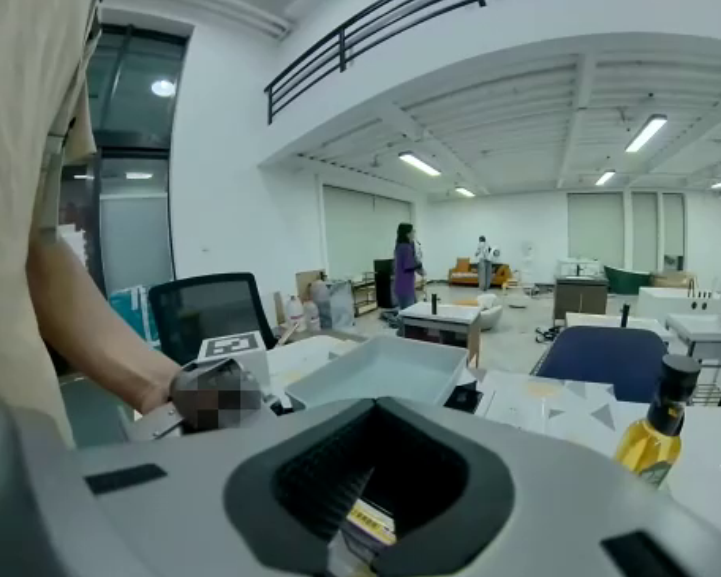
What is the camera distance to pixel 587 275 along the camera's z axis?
262.6cm

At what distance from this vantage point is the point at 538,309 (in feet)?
11.655

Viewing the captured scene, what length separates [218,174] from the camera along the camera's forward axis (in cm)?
269.8

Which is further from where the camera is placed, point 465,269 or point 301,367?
point 465,269

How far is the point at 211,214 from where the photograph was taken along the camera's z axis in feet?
8.893

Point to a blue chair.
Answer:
(612,358)

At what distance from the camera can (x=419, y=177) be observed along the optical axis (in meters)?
4.969

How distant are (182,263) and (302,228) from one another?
74.78 inches

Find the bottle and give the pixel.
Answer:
(656, 429)

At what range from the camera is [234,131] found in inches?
107.05

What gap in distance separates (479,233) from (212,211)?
5786 millimetres

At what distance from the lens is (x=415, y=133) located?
8.248ft

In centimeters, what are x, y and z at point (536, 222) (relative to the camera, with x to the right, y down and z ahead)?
(421.6, -159.7, 476.3)

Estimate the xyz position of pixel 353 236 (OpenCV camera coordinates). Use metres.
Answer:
(-0.153, -1.084, 4.883)

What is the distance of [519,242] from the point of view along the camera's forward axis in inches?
200.58

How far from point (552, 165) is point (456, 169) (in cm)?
184.5

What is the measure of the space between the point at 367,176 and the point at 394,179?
755 mm

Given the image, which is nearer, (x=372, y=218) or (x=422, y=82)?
(x=422, y=82)

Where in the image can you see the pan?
(377,370)

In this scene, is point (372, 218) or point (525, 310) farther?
point (372, 218)
